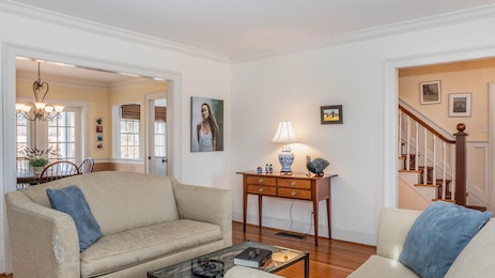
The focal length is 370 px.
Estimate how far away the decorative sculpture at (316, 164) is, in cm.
432.8
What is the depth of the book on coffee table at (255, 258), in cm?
226.0
